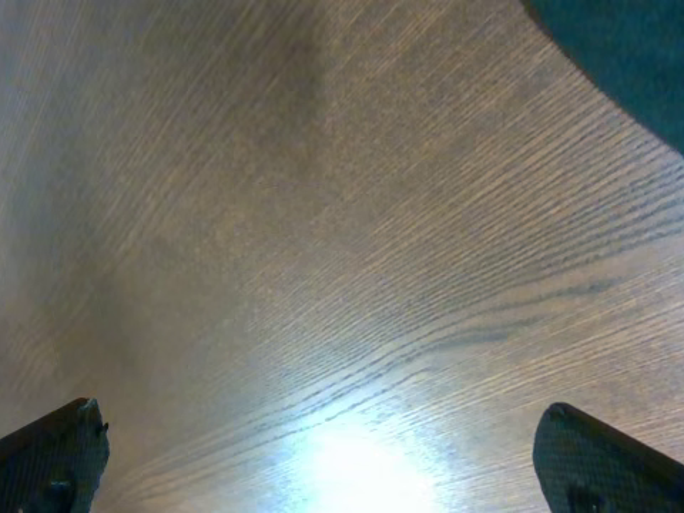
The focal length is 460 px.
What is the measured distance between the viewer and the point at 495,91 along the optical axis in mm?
192

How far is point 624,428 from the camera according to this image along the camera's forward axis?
0.768 ft

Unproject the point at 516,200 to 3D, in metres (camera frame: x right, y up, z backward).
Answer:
(0.077, 0.025, -0.207)

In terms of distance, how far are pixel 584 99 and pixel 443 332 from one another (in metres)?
0.128

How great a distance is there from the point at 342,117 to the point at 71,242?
0.788ft

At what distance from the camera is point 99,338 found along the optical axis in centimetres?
37.4

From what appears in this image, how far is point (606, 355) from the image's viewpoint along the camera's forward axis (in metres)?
0.222

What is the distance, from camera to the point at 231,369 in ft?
1.071

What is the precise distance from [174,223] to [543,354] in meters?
0.224

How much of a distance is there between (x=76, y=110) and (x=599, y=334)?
1.048ft

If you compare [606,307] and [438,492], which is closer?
[606,307]

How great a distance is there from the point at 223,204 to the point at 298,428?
0.167 metres

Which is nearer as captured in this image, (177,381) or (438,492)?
(438,492)

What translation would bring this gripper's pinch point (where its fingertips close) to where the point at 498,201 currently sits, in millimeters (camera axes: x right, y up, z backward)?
(74, 59, -115)

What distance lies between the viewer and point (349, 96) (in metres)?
0.214

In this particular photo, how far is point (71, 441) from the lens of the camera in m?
0.080

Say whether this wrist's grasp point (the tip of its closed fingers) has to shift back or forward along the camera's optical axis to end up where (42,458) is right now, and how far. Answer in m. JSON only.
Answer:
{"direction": "back", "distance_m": 0.023}

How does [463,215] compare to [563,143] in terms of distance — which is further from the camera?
[463,215]

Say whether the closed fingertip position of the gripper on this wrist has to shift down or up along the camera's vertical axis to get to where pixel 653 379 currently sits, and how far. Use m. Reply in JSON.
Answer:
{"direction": "down", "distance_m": 0.022}

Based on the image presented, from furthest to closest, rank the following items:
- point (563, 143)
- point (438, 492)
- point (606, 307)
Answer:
point (438, 492)
point (606, 307)
point (563, 143)

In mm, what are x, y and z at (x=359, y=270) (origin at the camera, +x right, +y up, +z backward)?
(9, -7, -252)

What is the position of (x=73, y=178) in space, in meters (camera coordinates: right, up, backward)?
(-0.184, 0.053, -0.307)

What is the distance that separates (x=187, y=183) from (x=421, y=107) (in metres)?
0.144

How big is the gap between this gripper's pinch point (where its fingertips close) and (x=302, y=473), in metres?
0.284

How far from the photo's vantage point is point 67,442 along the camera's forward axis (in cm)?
7.9

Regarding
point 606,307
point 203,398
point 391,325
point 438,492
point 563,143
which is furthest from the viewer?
point 203,398

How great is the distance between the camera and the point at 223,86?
0.236 meters
